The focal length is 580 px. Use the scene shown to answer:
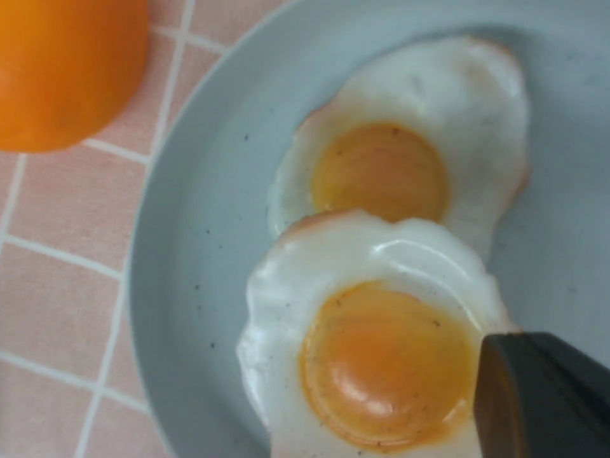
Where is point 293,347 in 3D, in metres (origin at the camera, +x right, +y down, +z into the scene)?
(-0.003, 0.028, 0.136)

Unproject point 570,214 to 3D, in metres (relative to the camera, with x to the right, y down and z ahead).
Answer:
(0.077, -0.004, 0.171)

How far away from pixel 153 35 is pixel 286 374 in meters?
0.12

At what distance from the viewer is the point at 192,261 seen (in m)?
0.19

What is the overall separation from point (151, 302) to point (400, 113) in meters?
0.10

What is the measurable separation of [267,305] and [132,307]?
57mm

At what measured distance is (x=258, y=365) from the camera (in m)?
0.14

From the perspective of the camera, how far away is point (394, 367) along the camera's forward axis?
0.418ft

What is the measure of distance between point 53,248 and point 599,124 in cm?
17.7

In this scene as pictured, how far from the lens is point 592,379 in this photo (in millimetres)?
86

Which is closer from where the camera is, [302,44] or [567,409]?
[567,409]

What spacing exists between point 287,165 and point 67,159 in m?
0.08

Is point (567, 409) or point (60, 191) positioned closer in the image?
point (567, 409)

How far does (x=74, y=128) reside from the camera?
0.531 ft

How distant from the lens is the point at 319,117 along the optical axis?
174 mm

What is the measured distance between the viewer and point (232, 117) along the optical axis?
0.579 ft

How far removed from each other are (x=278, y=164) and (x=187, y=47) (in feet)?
0.16

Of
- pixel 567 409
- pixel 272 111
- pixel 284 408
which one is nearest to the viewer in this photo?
pixel 567 409

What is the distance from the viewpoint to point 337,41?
0.555ft

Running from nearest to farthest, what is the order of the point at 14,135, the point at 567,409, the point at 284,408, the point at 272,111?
the point at 567,409, the point at 284,408, the point at 14,135, the point at 272,111

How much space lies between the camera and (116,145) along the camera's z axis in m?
0.19

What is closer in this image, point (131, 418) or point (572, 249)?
point (572, 249)

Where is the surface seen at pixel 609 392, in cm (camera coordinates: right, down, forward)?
(4.3, 2.3, 8.2)
